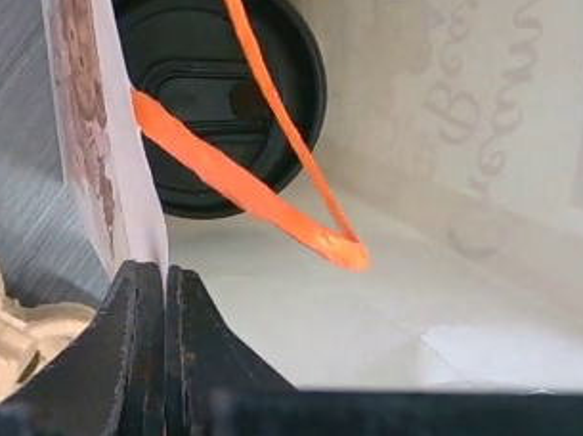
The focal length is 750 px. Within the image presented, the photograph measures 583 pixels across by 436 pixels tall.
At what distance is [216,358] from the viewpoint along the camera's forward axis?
95mm

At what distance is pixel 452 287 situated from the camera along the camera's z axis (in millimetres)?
235

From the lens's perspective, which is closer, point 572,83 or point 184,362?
point 184,362

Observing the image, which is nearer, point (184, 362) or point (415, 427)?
point (415, 427)

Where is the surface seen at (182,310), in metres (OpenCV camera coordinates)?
(-0.017, 0.014, 0.113)

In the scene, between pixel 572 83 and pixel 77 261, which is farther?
pixel 77 261

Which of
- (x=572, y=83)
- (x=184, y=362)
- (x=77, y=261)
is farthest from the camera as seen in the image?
(x=77, y=261)

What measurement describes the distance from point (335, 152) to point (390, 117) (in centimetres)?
3.9

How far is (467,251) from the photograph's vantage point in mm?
252

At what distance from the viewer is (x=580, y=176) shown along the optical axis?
0.696 ft

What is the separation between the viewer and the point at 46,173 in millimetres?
370

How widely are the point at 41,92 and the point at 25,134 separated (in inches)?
0.89

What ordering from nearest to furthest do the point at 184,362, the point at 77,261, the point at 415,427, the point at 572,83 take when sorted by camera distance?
the point at 415,427 → the point at 184,362 → the point at 572,83 → the point at 77,261

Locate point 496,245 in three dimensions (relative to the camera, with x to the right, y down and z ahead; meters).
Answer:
(0.061, 0.008, 0.241)

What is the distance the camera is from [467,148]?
25.1 centimetres

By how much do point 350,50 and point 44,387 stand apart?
24.4cm

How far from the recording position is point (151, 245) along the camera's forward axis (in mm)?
133

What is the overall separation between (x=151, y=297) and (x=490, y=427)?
0.296 feet

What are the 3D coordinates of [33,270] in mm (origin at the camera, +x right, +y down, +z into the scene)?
(-135, 28, 382)

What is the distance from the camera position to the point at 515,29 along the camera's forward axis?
22.6 centimetres

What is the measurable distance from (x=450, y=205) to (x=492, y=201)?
1.9 centimetres

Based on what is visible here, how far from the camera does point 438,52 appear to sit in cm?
25.9

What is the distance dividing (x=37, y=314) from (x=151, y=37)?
0.156 m
